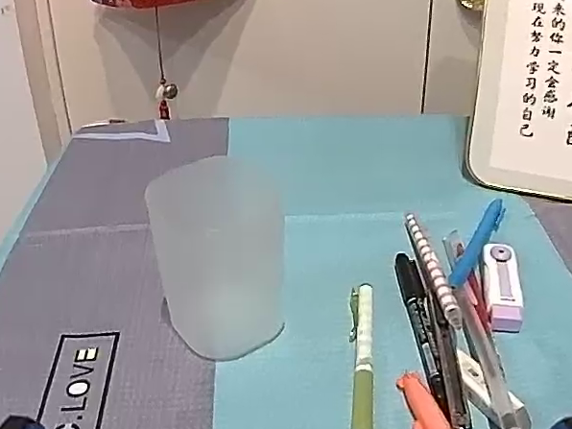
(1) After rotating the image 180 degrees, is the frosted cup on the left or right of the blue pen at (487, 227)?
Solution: Right.
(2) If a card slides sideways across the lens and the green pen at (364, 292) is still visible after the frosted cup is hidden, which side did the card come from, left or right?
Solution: Left.
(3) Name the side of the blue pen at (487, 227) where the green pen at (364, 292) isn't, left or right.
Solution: Right.
